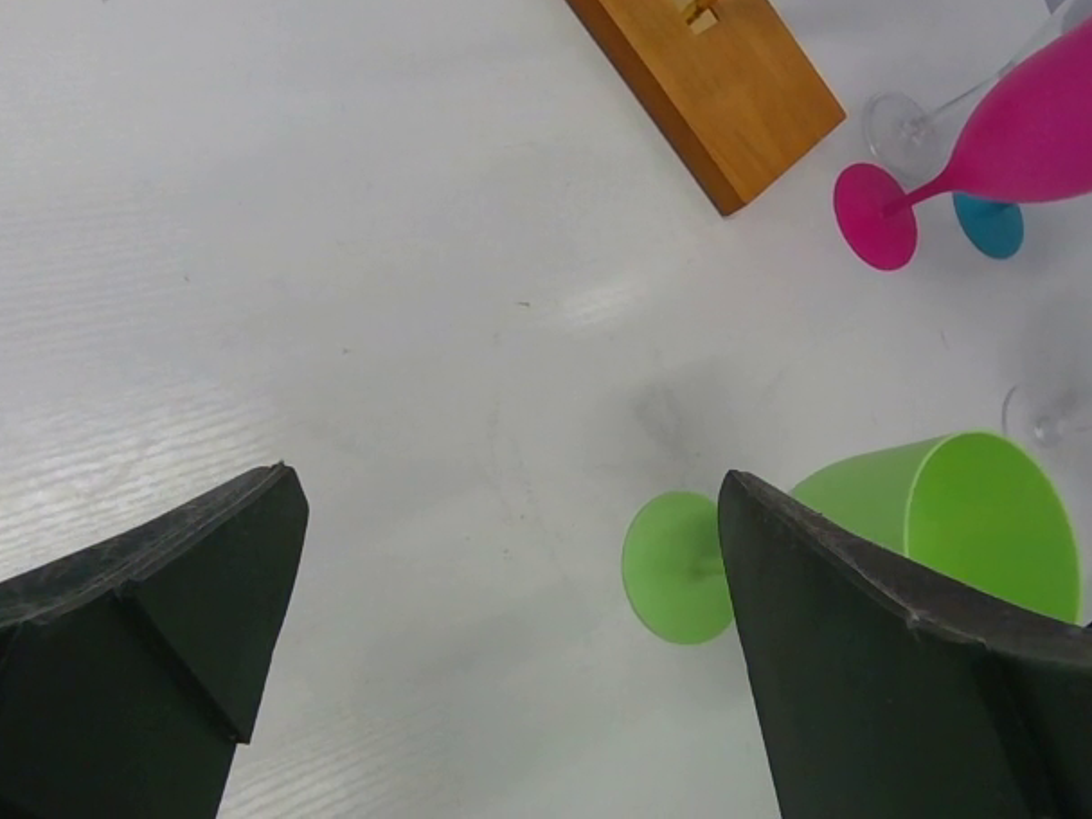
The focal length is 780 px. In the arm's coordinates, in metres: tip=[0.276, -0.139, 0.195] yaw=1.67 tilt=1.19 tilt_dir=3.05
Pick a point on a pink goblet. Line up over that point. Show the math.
Pink goblet: at (1091, 117)
Spot straight below the gripper: (323, 543)
Offset right in the picture ≈ 0.313 m
Offset up in the picture ≈ 0.200 m
Picture right, in the arm's axes = (cos(yaw), sin(yaw)) = (cos(1.67), sin(1.67)) = (-0.099, 0.995)
Picture up, in the arm's axes = (-sin(yaw), cos(yaw)) = (-0.995, -0.099)
Move = offset right · picture right + offset up · picture up = 0.313 · (-0.099, 0.995) + 0.200 · (-0.995, -0.099) = (-0.230, 0.292) m
Target = tip + move = (0.276, -0.139) + (-0.230, 0.292) = (0.046, 0.153) m
Distance to move = √((-0.230)² + 0.292²) = 0.372 m
Lined up before moving (within 0.02 m)? 0.372 ≥ 0.02, so no
